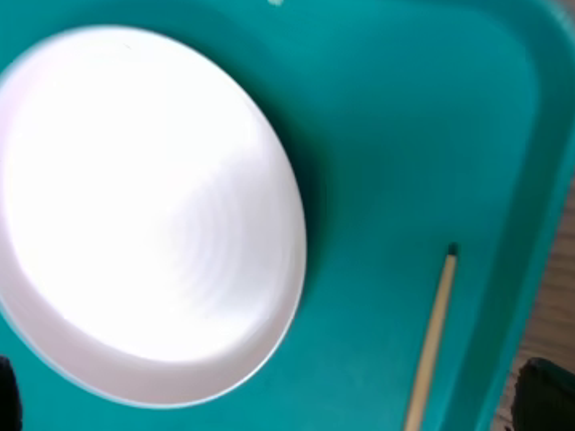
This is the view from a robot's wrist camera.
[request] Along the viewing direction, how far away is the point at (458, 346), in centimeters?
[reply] about 23.5 cm
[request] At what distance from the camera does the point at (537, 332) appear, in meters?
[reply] about 0.228 m
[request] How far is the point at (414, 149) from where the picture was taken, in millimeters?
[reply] about 220 mm
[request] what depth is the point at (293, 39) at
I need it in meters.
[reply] about 0.223 m
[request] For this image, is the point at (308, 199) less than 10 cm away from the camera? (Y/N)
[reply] N
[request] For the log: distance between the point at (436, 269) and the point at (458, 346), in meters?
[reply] about 0.036 m
